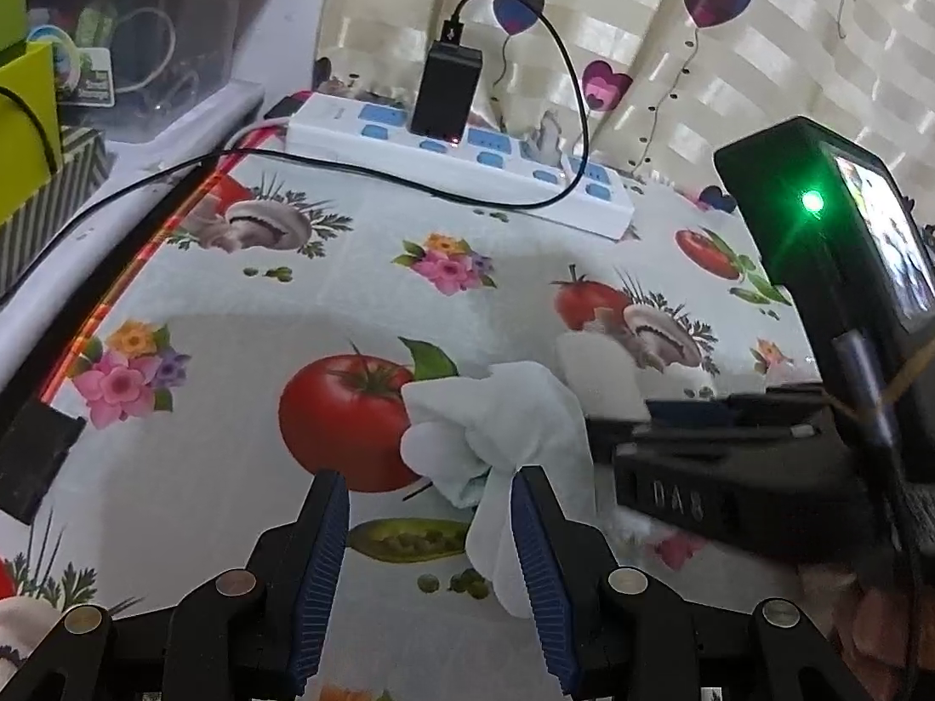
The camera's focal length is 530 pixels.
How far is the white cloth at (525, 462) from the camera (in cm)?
18.9
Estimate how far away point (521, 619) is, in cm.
16.5
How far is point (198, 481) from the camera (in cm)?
17.3
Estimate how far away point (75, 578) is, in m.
0.135
